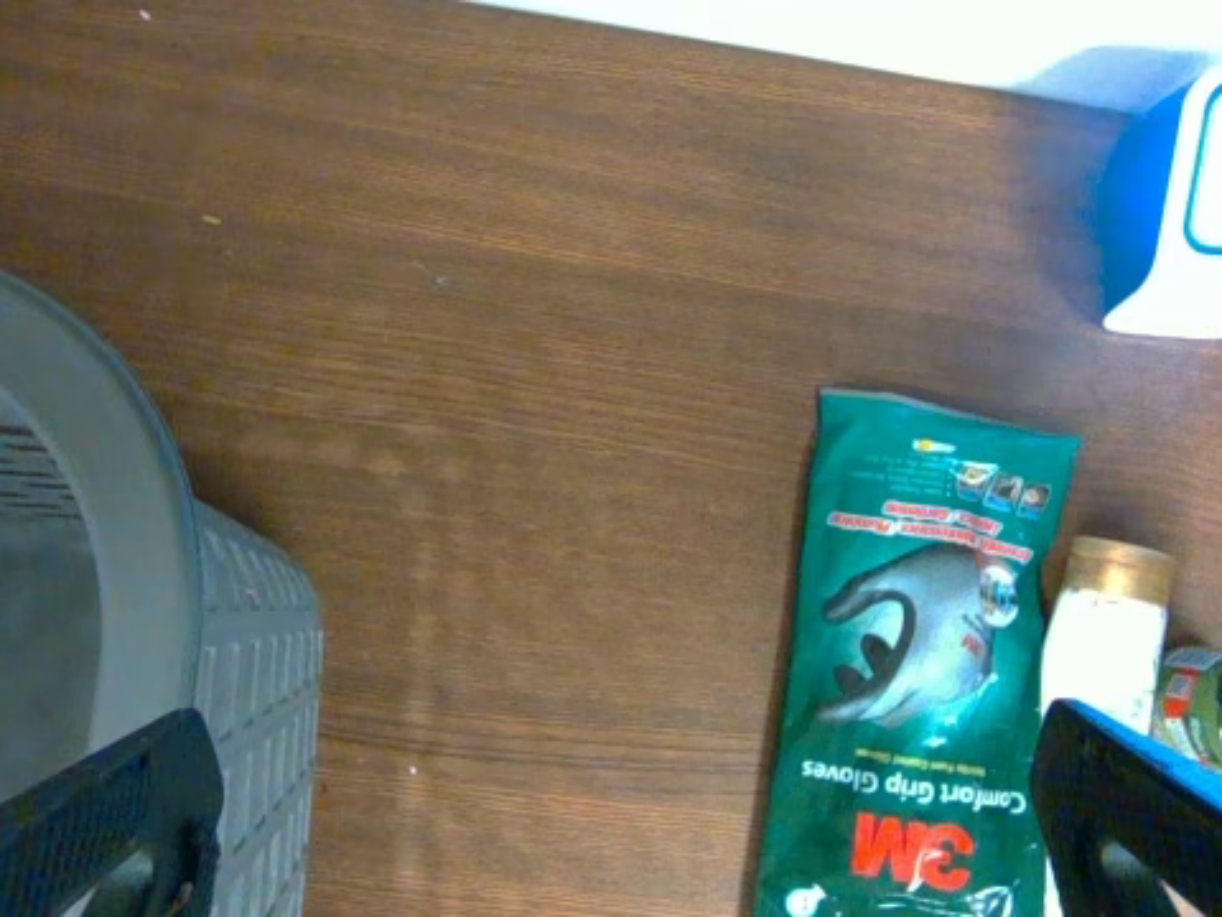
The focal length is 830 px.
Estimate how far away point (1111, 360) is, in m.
0.479
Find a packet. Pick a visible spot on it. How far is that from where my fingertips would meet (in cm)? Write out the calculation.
Where the fingertips would meet: pixel (623, 753), depth ≈ 9.5 cm
Packet: pixel (902, 831), depth ≈ 40.4 cm
Forward = object depth - fingertip depth = 40.4 - 9.5 = 30.9 cm
Right of the fingertips ≈ 13.4 cm
Down from the fingertips ≈ 14.9 cm
Distance = sqrt(forward^2 + right^2 + down^2) = sqrt(30.9^2 + 13.4^2 + 14.9^2) = 36.8 cm
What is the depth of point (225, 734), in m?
0.224
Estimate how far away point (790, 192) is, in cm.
47.9
